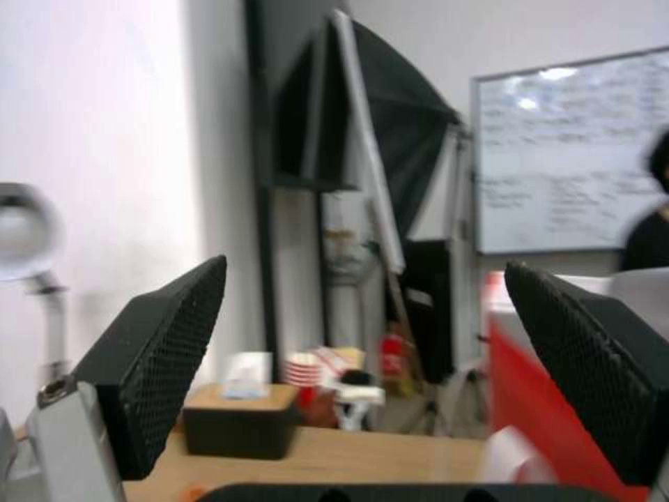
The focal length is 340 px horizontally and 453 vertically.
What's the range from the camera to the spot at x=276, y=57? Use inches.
approx. 35.7 inches
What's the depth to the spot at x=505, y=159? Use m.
approx. 2.299 metres
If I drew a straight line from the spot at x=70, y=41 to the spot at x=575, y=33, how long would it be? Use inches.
approx. 107.1 inches
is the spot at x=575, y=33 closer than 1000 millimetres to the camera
no
